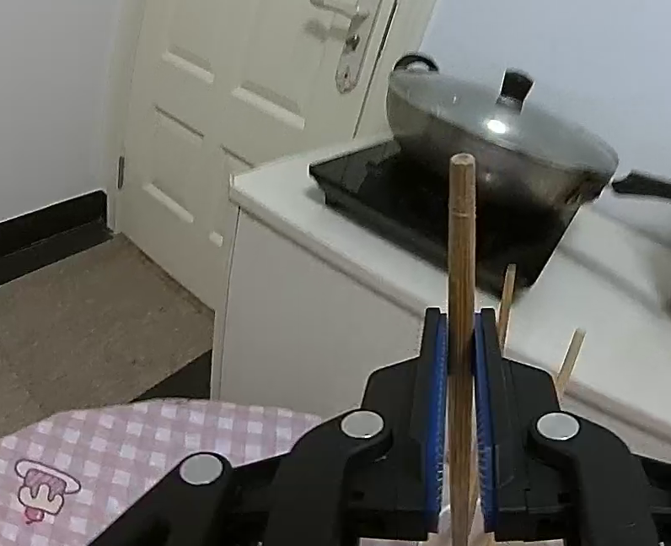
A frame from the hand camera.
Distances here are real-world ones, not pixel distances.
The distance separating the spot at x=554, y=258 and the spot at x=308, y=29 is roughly 28.4 inches.
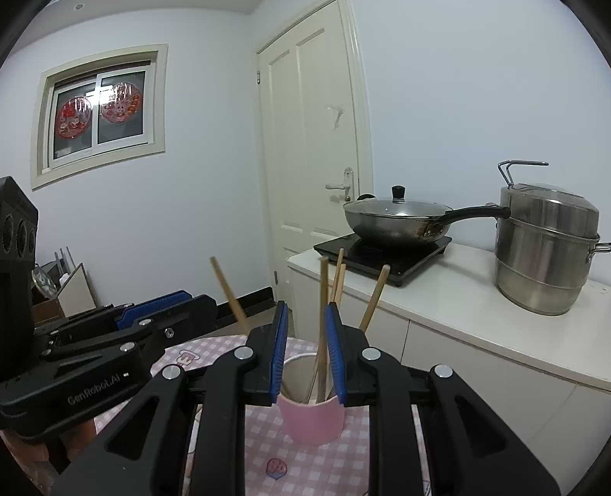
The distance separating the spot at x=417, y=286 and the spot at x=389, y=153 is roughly 23.6 inches.
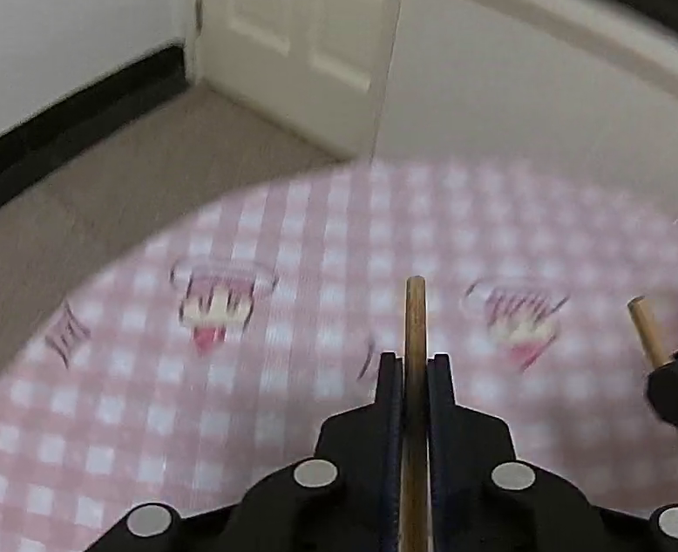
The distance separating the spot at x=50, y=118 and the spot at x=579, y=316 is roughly 59.2 inches.
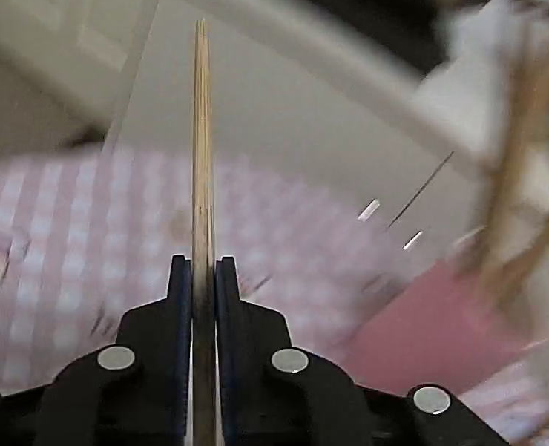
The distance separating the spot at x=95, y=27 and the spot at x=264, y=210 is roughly 42.2 inches.
